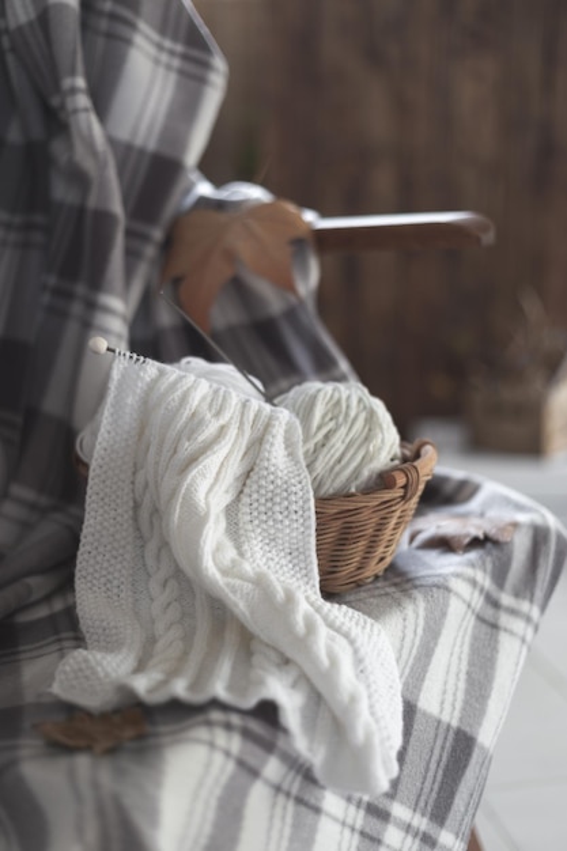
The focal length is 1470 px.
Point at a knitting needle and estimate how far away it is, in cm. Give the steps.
Position in the image: (214, 344)
Opposite edges: (161, 290), (272, 404)
Apparent size = sqrt((272 - 161)**2 + (404 - 290)**2) = 159 px
Physical size ~ 12.8 cm
Distance = focal length * physical size / apparent size = 1470 * 12.8 / 159 = 118.3 cm
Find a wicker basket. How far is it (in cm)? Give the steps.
Position in the image: (363, 519)
Opposite edges: (86, 476), (415, 506)
Apparent size = sqrt((415 - 86)**2 + (506 - 476)**2) = 330 px
Physical size ~ 25.9 cm
Distance = focal length * physical size / apparent size = 1470 * 25.9 / 330 = 115.4 cm
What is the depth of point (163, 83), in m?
1.42
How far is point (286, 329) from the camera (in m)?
1.45
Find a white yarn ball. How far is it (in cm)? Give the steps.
Position in the image: (343, 435)
Opposite edges: (309, 381), (374, 485)
Apparent size = sqrt((374 - 309)**2 + (485 - 381)**2) = 123 px
Physical size ~ 9.6 cm
Distance = focal length * physical size / apparent size = 1470 * 9.6 / 123 = 114.7 cm
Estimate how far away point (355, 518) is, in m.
1.13
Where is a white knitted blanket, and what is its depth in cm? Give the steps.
Position in the image: (220, 577)
Opposite edges: (110, 377), (363, 793)
Apparent size = sqrt((363 - 110)**2 + (793 - 377)**2) = 487 px
Physical size ~ 35.7 cm
Distance = focal length * physical size / apparent size = 1470 * 35.7 / 487 = 107.8 cm
